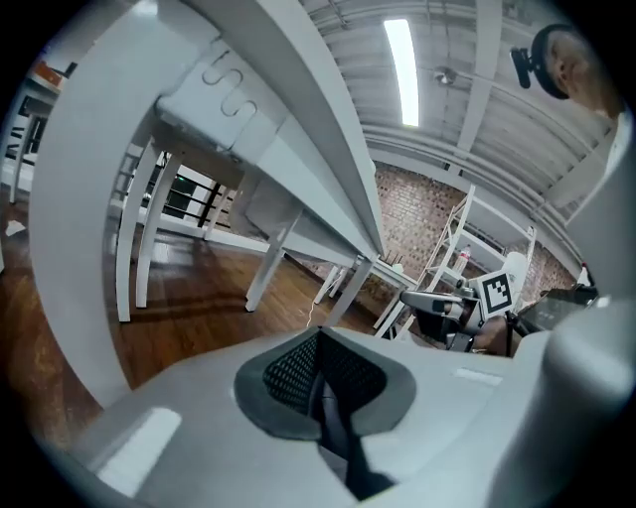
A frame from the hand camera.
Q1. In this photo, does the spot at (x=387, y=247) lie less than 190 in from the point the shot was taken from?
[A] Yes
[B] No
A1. [A]

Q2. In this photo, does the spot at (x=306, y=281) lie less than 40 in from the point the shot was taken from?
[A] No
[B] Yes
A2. [A]

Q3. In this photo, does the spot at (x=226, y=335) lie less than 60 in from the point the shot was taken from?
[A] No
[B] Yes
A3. [B]

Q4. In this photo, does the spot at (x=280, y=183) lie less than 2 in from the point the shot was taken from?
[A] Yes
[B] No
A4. [B]

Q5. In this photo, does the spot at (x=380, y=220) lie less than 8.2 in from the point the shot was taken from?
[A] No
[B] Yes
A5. [A]

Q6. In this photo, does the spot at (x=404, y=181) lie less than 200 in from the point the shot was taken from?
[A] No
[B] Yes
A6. [B]

